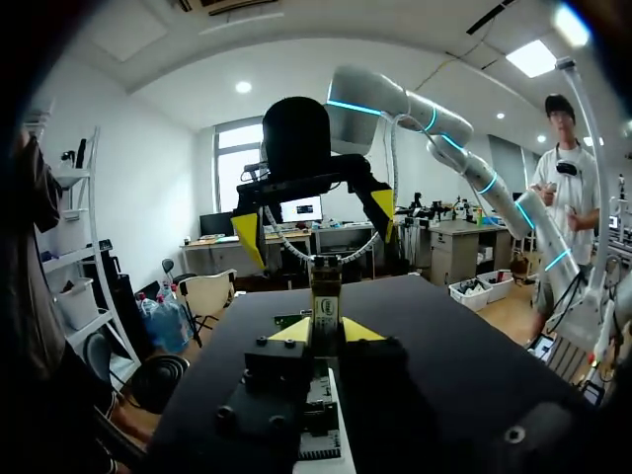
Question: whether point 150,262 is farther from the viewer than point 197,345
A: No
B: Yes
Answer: B

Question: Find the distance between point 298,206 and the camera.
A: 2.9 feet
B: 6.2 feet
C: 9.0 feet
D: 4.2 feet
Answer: C

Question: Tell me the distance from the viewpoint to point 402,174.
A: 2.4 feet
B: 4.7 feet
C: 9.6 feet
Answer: C

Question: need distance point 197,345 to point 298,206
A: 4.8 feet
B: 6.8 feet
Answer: B

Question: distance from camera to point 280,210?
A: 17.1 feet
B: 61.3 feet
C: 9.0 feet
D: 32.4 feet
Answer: C

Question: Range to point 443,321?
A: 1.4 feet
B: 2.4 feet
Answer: A

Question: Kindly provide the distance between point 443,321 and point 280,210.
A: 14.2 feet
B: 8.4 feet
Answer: B

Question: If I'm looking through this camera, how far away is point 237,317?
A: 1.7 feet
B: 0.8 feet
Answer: A

